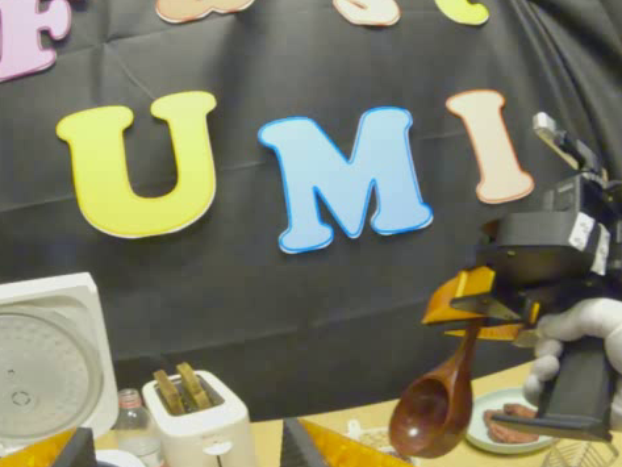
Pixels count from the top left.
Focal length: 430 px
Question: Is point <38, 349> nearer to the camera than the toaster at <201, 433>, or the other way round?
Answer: Point <38, 349>.

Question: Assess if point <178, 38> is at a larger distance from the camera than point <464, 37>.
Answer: No.

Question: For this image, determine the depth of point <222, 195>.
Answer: 89.1 cm.

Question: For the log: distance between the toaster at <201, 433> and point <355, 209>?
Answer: 62.6 cm.

